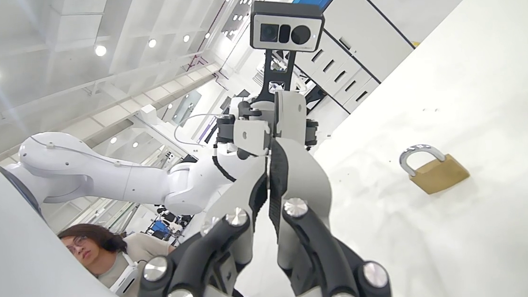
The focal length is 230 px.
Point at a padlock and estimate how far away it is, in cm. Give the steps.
Pixel: (442, 173)
Edges: (417, 185), (444, 155)
Apparent size = √((444 − 417)² + (185 − 155)²) = 40 px
True size ≈ 4.0 cm
Distance = focal length × true size ÷ apparent size = 230 × 4.0 ÷ 40 = 23.0 cm
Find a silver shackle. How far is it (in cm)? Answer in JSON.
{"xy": [413, 149], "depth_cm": 21.7}
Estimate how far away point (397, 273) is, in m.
0.214
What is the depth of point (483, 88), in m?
0.251
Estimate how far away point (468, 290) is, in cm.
15.3
